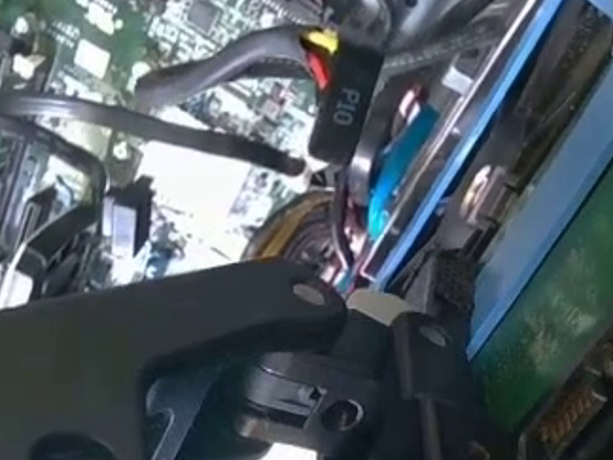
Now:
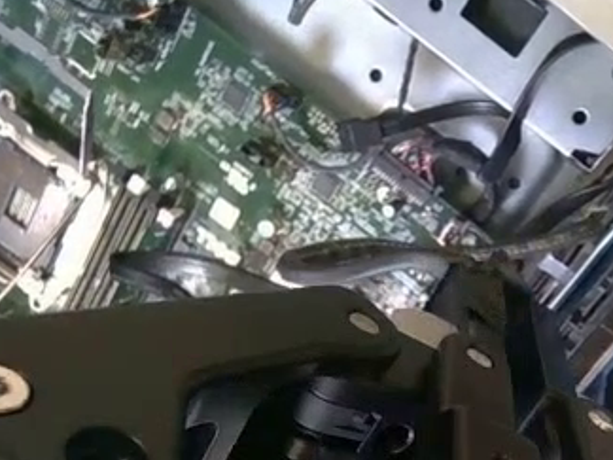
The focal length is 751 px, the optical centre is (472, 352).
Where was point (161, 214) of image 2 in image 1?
[18, 63]
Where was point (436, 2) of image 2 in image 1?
out of view
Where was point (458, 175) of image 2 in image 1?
out of view
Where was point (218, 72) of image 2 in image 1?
out of view
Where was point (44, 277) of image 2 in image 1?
out of view
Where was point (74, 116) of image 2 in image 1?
out of view
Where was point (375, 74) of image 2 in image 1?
out of view
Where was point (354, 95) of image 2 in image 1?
out of view
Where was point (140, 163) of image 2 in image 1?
out of view
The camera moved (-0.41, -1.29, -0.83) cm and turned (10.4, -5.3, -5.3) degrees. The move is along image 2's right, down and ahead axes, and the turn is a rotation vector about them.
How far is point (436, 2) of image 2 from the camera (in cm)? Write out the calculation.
Same point in image 1: out of view, so can't triangulate
Depth ≈ 25.1 cm
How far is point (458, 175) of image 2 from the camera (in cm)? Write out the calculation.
Same point in image 1: out of view, so can't triangulate
Depth ≈ 35.2 cm
